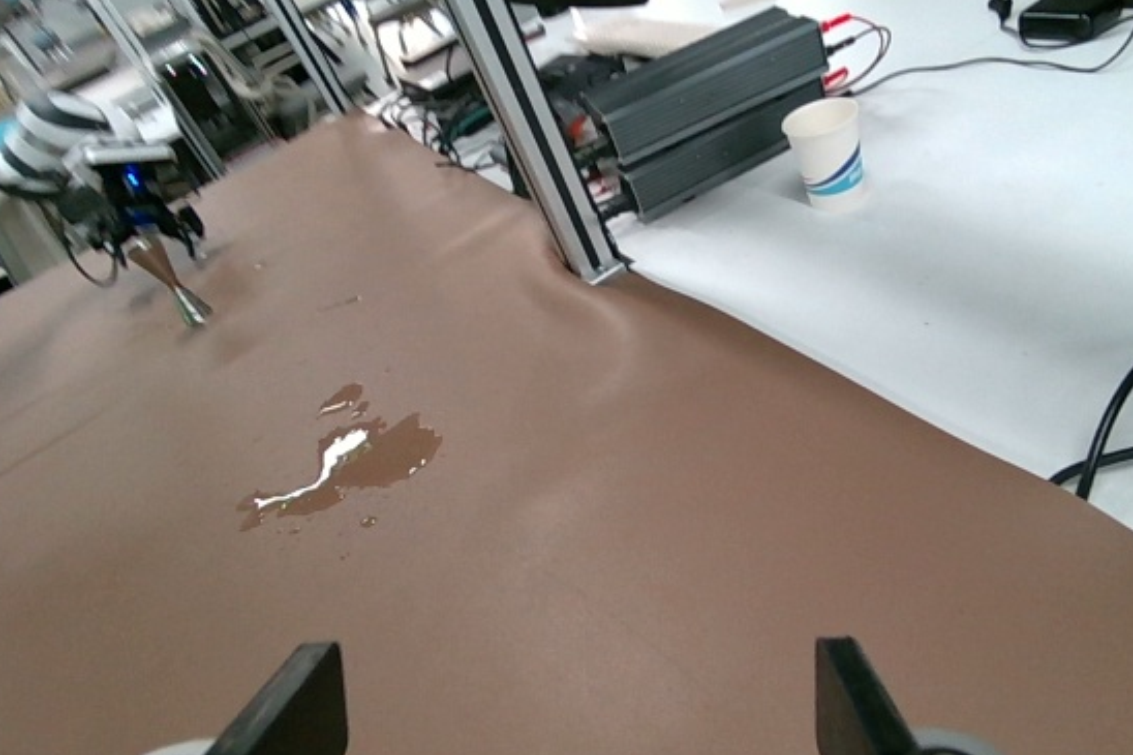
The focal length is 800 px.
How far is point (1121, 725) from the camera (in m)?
0.336
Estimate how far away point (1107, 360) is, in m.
0.501
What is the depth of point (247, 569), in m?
0.620
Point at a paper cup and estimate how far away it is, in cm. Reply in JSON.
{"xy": [825, 154], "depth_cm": 71.2}
